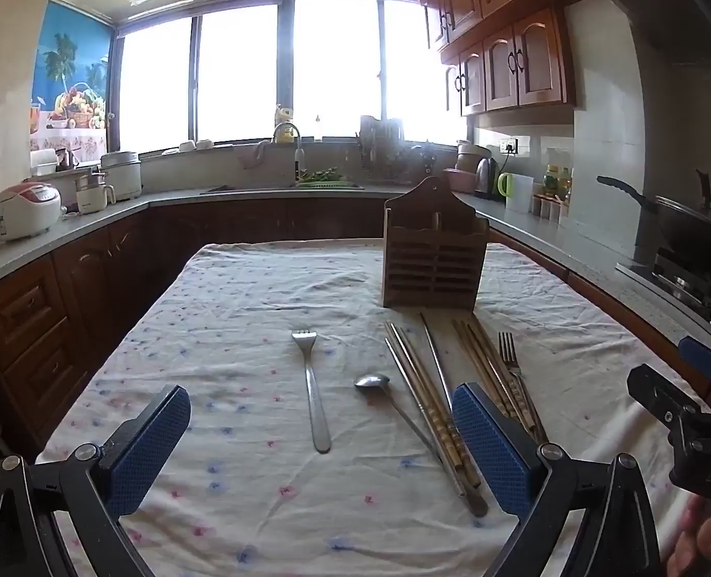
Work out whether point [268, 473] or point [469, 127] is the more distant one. Of the pair point [268, 473] and point [469, 127], the one farther out is point [469, 127].
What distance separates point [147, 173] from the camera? In this image, the depth of point [147, 173] is roughly 1.726 m.
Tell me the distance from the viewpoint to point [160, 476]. Seen from the camera, point [160, 476] lies at a depth of 0.170 m.
